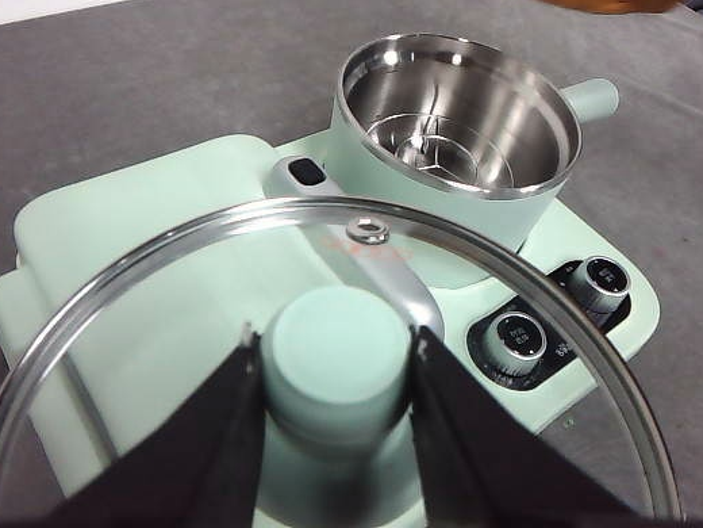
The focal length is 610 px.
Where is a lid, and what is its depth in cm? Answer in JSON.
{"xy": [265, 358], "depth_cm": 10.8}
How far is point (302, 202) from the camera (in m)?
0.206
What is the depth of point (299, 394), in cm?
10.5
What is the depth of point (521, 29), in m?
0.760
